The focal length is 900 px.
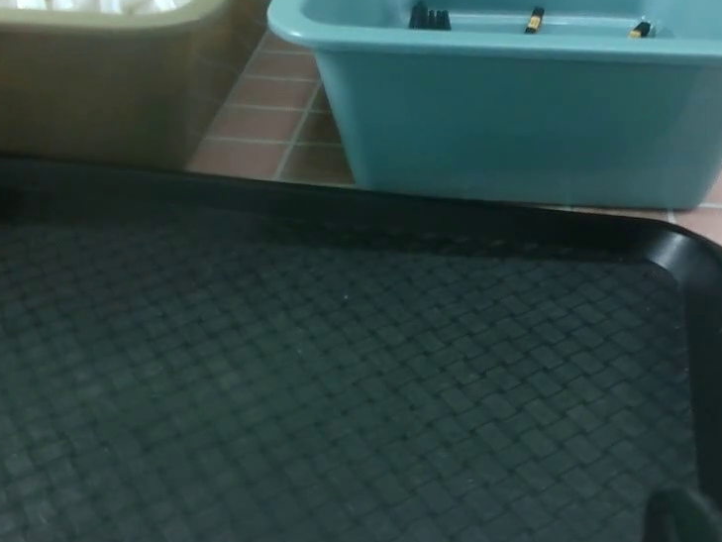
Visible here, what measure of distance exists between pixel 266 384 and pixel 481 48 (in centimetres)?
15.4

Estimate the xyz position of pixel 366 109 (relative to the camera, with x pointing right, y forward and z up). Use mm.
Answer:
(3, 391, 69)

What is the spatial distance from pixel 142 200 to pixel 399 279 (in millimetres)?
133

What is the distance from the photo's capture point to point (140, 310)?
0.356 m

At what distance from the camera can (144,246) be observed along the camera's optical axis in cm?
39.1

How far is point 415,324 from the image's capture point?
1.114 ft

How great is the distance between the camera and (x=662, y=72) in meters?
0.353

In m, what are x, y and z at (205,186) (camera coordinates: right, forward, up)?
(-0.069, 0.414, 0.038)

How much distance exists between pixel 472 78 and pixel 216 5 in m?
0.112

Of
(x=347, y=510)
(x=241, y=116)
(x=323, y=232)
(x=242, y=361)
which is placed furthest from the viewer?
(x=241, y=116)

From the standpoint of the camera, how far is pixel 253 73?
540 millimetres

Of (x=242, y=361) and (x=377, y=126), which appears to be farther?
(x=377, y=126)

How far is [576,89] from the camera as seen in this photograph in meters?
0.366

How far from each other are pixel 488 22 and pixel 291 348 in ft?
1.139

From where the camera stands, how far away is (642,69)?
1.156 ft

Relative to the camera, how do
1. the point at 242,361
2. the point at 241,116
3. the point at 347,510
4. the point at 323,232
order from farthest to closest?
the point at 241,116
the point at 323,232
the point at 242,361
the point at 347,510

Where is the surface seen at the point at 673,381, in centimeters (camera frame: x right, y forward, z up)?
(11.0, 30.8, -3.9)

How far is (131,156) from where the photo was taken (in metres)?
0.441

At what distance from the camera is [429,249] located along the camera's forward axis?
1.248 ft

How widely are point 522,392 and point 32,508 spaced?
6.31 inches

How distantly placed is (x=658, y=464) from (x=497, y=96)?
0.170 metres

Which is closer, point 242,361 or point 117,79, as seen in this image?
point 242,361
